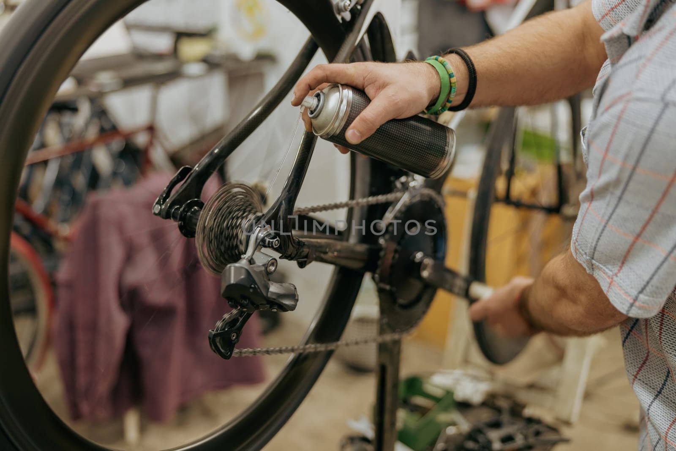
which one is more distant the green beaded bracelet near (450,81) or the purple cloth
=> The purple cloth is the more distant one.
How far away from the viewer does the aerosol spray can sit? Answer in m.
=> The depth is 0.78m.
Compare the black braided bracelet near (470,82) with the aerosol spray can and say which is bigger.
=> That would be the aerosol spray can.
